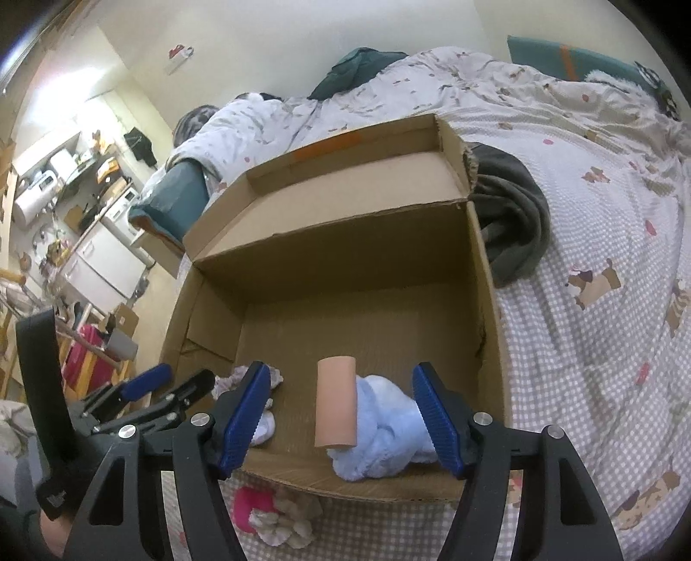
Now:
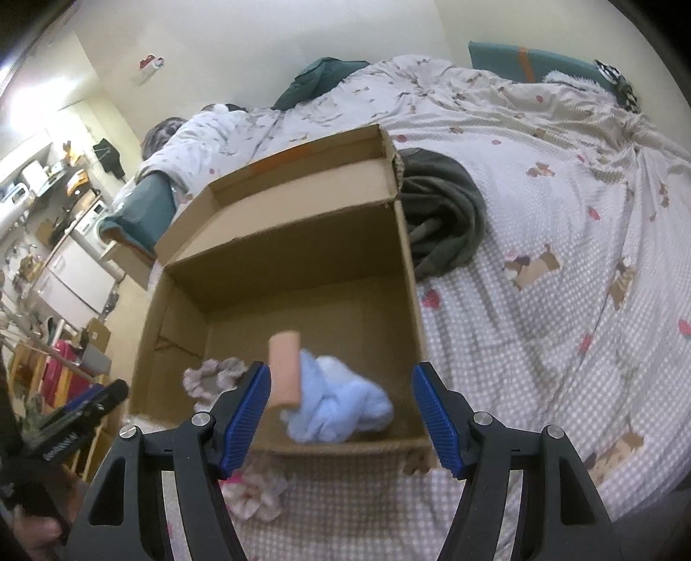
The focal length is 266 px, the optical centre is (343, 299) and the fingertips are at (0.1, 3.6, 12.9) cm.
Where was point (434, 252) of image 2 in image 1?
[498, 260]
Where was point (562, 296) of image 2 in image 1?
[623, 319]
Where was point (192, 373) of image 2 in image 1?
[221, 381]
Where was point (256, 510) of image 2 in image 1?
[287, 538]
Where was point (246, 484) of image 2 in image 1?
[278, 513]
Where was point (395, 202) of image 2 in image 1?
[467, 202]
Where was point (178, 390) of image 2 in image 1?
[206, 399]
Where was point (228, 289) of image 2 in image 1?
[265, 289]
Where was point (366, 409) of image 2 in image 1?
[424, 443]
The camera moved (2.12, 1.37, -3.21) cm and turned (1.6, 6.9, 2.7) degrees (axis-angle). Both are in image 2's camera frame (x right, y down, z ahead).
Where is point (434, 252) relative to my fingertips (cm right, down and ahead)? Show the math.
In image 1: (498, 260)
Lens distortion: too large to triangulate
Depth ≈ 27.6 cm
Right of the camera ≈ 10.0 cm
Down from the camera ≈ -5.1 cm
Offset = (right, down, depth) - fingertips = (10.0, -5.1, 27.6) - (0.1, 3.6, 12.9) = (9.9, -8.7, 14.7) cm
Is that point where the fingertips would close? no
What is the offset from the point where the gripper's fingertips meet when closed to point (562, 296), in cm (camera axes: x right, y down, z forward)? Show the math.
In image 1: (623, 319)
Lens distortion: too large to triangulate
Depth ≈ 20.3 cm
Right of the camera ≈ 22.3 cm
Down from the camera ≈ -0.3 cm
Offset = (right, down, depth) - fingertips = (22.3, -0.3, 20.3) - (0.1, 3.6, 12.9) = (22.2, -3.9, 7.4) cm
Is that point where the fingertips would close? no
